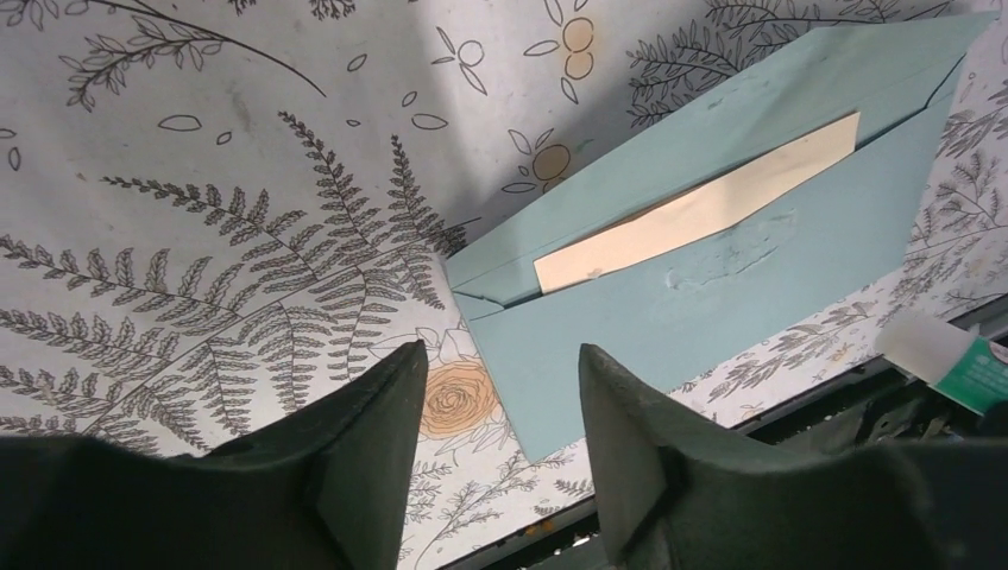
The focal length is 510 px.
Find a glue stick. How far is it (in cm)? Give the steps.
Position in the image: (943, 353)
Edge pixels: (932, 387), (963, 331)
Apparent size = √((963 − 932)² + (387 − 331)²) = 64 px
Real size ≈ 1.8 cm
Distance = focal length × real size / apparent size = 510 × 1.8 / 64 = 14.3 cm
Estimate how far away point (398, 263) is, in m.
0.160
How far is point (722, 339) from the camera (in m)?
0.244
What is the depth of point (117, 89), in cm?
11.2
